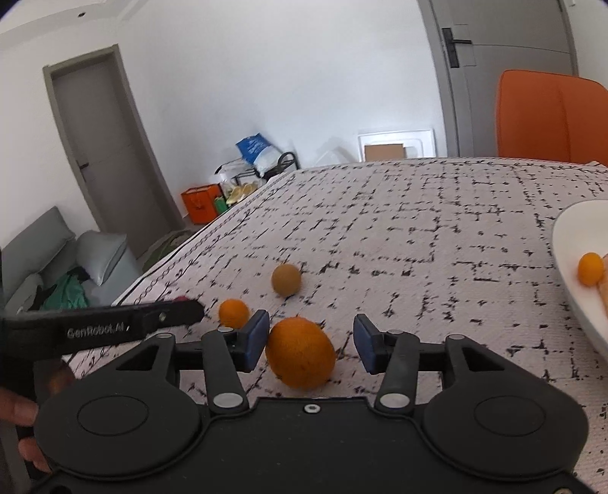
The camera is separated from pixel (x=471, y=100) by 1202 millimeters.
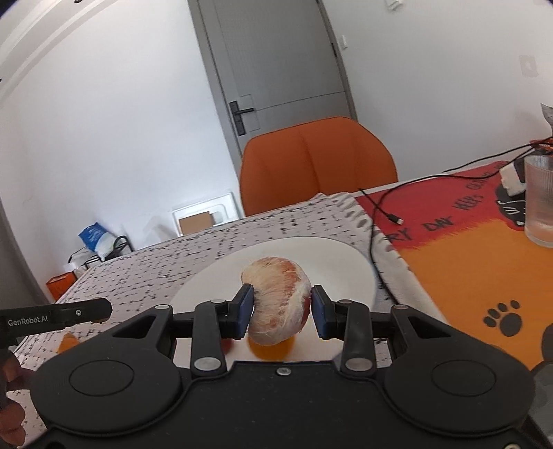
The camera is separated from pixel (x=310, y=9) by 1284 millimeters.
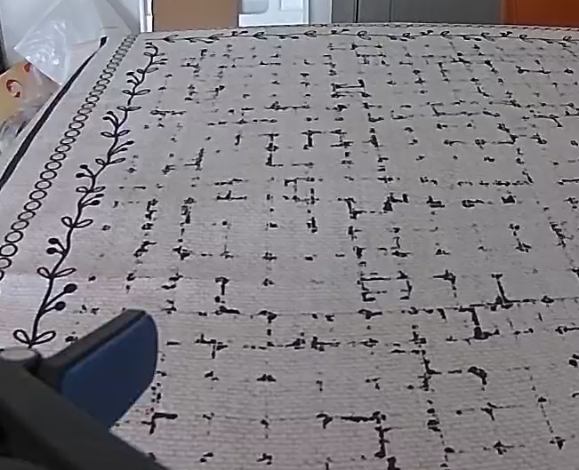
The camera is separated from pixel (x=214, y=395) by 263 millimeters.
